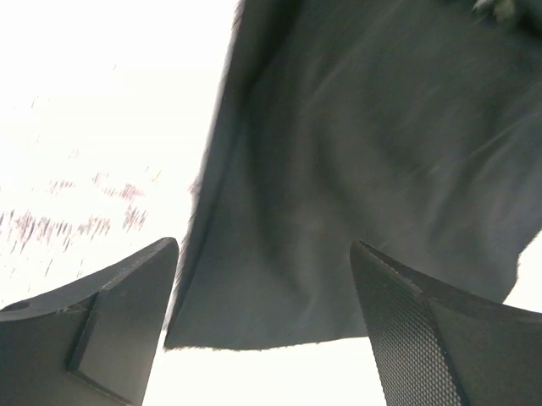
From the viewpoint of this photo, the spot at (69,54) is 0.111 m away.
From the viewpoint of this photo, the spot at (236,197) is 0.166 m away.
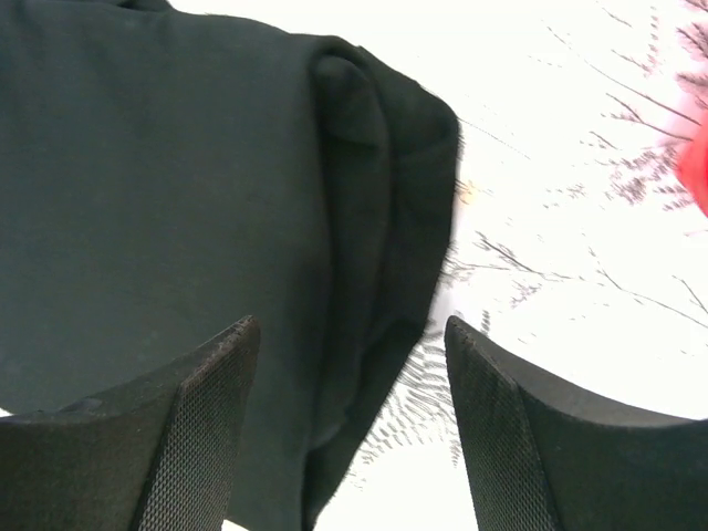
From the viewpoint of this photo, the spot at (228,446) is 0.115 m away.
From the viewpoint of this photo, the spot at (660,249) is 0.167 m away.
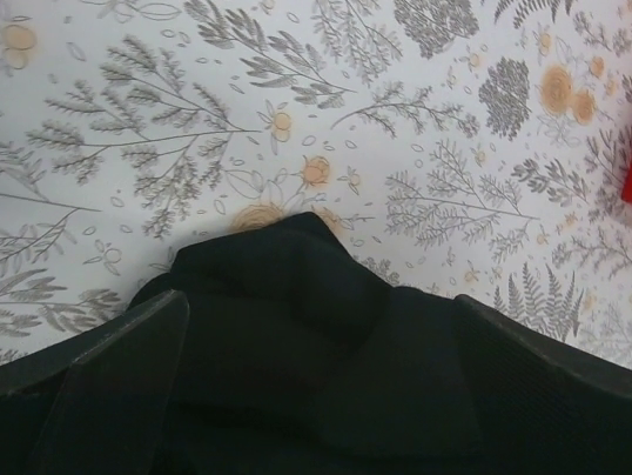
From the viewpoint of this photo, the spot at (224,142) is 0.270 m away.
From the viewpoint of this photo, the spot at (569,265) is 0.433 m away.
